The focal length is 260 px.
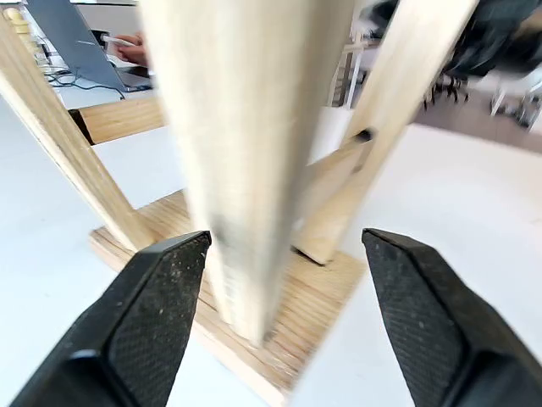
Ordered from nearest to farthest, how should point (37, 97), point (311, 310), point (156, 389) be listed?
point (156, 389)
point (37, 97)
point (311, 310)

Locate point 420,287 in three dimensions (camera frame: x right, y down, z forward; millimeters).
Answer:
(34, 16, 63)

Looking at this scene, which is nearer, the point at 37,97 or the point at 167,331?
the point at 167,331

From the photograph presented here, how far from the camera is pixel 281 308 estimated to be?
0.20 metres

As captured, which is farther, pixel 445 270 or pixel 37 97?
pixel 37 97

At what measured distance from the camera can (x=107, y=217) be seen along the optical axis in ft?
0.62

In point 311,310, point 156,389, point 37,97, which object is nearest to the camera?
point 156,389

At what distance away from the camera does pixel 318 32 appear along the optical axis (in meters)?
0.06

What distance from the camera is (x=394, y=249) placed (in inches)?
2.99

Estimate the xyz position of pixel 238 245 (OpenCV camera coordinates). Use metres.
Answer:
(-0.016, 0.010, 0.101)

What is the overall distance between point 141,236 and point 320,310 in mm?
156

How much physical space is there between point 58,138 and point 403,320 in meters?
0.19

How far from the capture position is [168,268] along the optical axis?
0.07 meters

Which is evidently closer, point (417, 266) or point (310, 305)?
point (417, 266)

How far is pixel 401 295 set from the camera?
0.07 metres

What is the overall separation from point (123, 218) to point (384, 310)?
19.3 centimetres

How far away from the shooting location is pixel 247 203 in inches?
3.35

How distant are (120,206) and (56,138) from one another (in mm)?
62

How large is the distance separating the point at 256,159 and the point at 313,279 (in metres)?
0.17

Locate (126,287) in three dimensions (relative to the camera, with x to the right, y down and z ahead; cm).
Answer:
(-3.6, 1.6, 6.0)

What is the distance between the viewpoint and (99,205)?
7.13 inches

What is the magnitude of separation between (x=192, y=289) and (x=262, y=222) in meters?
0.03

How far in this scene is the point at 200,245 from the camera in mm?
86
